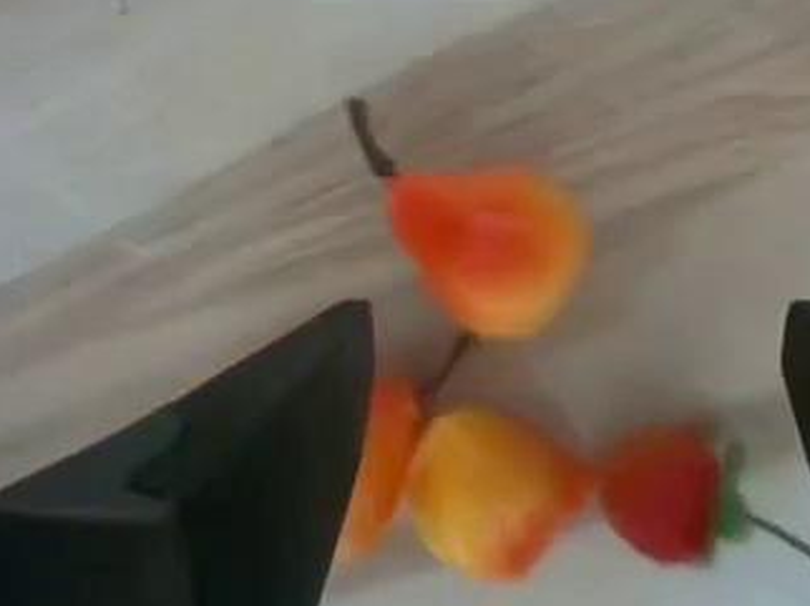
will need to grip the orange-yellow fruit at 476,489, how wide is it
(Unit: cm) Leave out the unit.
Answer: 3.0
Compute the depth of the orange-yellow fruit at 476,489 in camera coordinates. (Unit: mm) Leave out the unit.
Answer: 143
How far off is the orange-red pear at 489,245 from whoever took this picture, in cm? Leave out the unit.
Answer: 13.8
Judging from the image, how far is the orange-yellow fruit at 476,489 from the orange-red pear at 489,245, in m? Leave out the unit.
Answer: 0.044
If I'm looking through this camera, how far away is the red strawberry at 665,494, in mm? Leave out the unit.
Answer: 151
